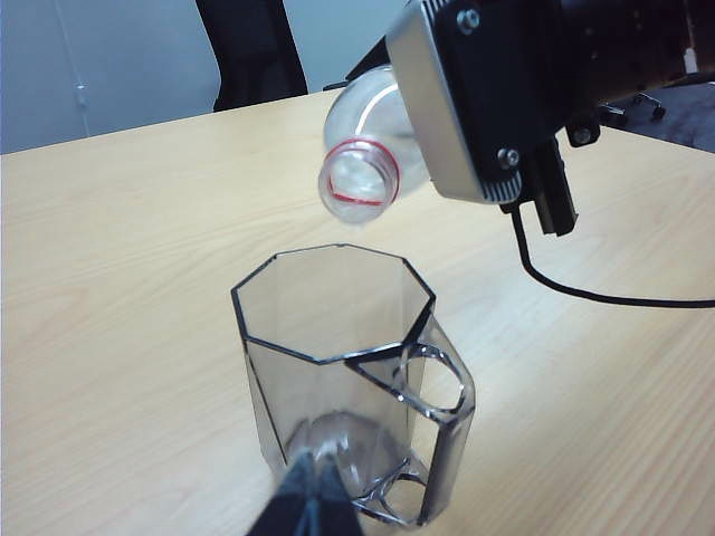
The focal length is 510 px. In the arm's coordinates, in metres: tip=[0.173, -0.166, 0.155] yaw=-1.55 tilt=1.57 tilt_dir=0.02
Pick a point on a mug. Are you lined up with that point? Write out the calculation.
Mug: pixel (335, 369)
Where the gripper would land, going straight down: below the image
Error right in the image ~ -0.003 m
Error up in the image ~ 0.070 m
Image right, in the arm's axes = (cos(yaw), sin(yaw)) = (cos(-1.55), sin(-1.55)) = (0.021, -1.000)
Image up, in the arm's axes = (-sin(yaw), cos(yaw)) = (1.000, 0.021)
Move = error right * image right + error up * image up = -0.003 * (0.021, -1.000) + 0.070 * (1.000, 0.021) = (0.070, 0.004) m
Goal = tip + move = (0.173, -0.166) + (0.070, 0.004) = (0.243, -0.162) m
Distance to move = sqrt(0.070**2 + 0.004**2) = 0.070 m
Lined up (within 0.02 m)? 0.070 >= 0.02, so no
